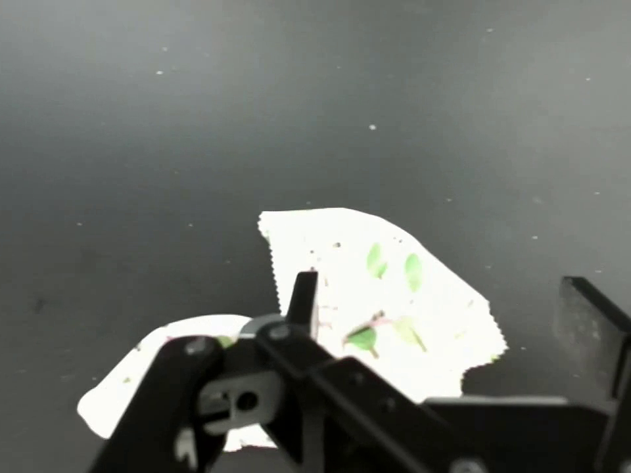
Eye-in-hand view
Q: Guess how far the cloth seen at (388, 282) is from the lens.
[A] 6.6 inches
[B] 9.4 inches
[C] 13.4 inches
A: B
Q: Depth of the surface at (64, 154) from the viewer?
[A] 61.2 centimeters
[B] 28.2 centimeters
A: B
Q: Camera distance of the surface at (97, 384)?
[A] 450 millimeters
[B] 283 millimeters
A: B
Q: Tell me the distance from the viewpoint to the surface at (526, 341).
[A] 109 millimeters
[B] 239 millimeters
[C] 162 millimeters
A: B
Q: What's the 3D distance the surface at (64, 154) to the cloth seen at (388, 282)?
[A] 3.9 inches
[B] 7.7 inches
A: B
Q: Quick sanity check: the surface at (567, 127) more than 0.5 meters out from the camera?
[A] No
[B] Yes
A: A
